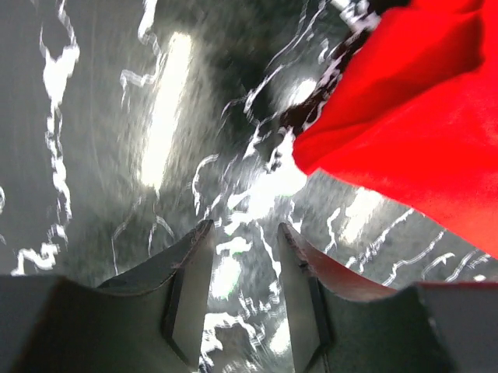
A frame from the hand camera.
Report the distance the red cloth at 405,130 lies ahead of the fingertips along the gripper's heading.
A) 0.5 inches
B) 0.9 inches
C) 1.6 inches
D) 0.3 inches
B) 0.9 inches
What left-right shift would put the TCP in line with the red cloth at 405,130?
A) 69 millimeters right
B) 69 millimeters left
A) 69 millimeters right
